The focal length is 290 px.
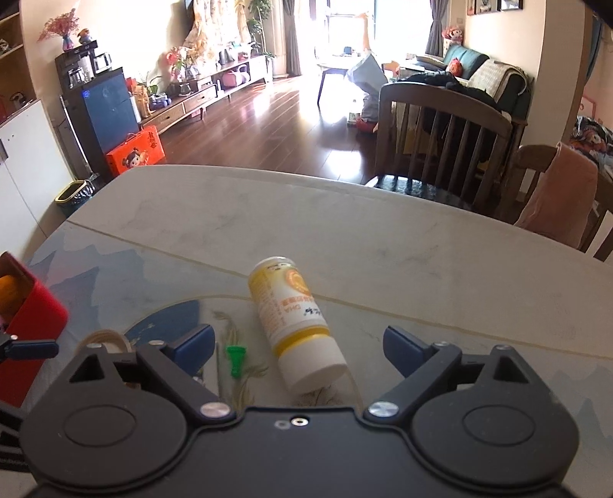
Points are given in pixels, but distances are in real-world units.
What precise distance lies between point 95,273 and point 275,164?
177.3 centimetres

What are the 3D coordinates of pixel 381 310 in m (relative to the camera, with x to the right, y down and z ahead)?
(0.071, 0.043, 0.244)

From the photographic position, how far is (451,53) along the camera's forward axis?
8.284 ft

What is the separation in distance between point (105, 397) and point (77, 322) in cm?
28.2

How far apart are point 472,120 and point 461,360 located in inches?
36.34

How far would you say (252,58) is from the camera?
3086 millimetres

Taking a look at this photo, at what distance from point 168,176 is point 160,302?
25.9cm

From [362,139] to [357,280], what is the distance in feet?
7.23

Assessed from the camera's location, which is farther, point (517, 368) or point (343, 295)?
point (343, 295)

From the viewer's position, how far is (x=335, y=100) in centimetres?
284.2

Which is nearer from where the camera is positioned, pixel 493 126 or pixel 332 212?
pixel 332 212

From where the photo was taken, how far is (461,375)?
0.08 metres

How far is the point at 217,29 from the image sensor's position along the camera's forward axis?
2.45m

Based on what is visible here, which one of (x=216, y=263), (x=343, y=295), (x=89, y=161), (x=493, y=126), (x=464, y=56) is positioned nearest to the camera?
(x=343, y=295)

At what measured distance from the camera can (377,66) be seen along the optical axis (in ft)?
5.81

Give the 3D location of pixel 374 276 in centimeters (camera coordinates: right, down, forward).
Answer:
(7.1, 1.4, 27.0)

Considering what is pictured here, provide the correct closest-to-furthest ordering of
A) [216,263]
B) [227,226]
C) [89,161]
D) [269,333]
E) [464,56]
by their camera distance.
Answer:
[269,333] → [216,263] → [227,226] → [89,161] → [464,56]

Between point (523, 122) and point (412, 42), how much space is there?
3118 millimetres

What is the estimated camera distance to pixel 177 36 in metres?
2.15

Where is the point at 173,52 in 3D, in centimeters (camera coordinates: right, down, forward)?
(-133.5, -219.8, 216.9)

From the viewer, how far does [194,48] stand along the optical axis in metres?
2.33

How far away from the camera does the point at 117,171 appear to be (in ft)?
5.67

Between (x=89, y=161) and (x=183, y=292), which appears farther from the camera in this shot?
(x=89, y=161)
